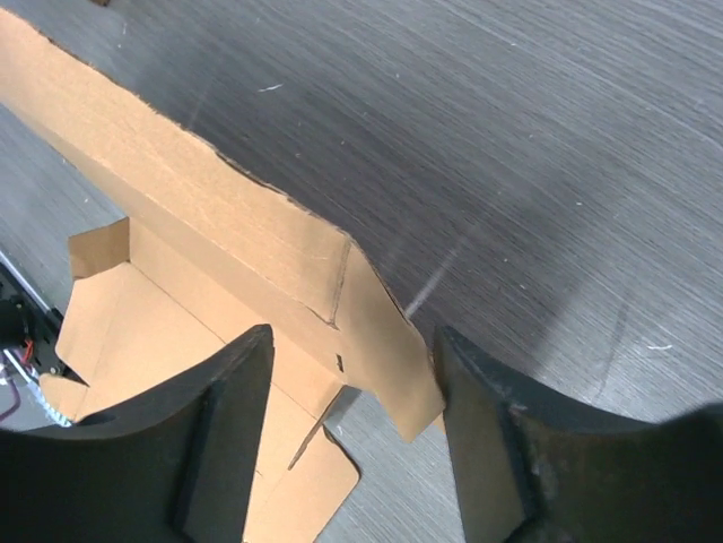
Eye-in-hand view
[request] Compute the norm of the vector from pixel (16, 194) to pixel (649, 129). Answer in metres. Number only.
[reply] 0.663
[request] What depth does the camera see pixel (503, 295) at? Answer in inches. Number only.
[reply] 12.3
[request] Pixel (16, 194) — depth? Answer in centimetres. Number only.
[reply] 54.7
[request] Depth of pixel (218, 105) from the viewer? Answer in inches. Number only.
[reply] 15.5
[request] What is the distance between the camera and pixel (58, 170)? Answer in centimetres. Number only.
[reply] 50.4
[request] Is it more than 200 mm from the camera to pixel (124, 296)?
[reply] yes
